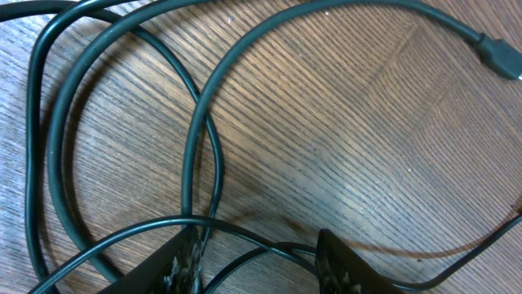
Operator: Need to align with the small plug: what's my horizontal and vertical correction? Answer in centimeters. Number only. Count right and up as positive.
Robot: [+12.2, +5.5]
Operator: Is the gripper going to be short of the small plug even after moving 10 cm in the direction it points?
Robot: no
